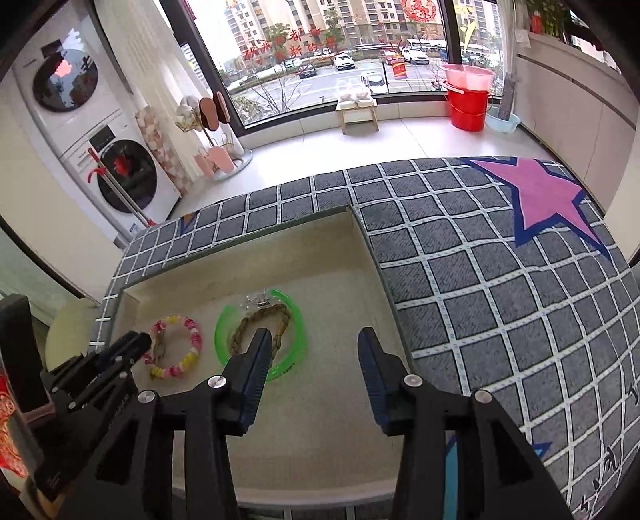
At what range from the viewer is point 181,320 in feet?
0.70

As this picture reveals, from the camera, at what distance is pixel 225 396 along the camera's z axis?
7.2cm

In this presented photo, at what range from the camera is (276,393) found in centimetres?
16.0

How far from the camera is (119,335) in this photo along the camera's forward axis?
21.7 cm

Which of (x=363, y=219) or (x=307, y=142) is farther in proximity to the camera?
(x=307, y=142)

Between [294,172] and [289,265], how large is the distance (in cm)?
127.8

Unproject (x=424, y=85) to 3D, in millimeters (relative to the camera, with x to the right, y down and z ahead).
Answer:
(814, -1378, 1273)

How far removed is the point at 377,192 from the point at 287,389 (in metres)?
0.21

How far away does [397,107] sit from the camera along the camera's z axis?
1401 millimetres

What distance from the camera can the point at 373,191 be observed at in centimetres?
25.5

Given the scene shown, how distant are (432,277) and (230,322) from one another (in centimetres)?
16.8

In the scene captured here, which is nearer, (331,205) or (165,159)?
(331,205)

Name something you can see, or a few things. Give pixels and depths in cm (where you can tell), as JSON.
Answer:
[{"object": "tray", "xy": [240, 256], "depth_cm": 22.3}, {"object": "grey grid-patterned rug", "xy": [480, 280], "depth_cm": 16.6}, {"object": "red bucket", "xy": [468, 108], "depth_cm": 107.8}, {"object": "small stool", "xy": [358, 112], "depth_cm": 138.6}, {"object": "braided rope bracelet", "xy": [280, 316]}, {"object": "pink star", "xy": [548, 200]}]

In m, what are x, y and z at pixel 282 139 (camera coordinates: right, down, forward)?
(-0.238, -1.039, 1.694)

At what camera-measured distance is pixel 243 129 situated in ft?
5.38

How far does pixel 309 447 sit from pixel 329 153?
4.971ft

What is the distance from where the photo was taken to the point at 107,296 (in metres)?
0.30

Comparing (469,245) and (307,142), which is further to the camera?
(307,142)
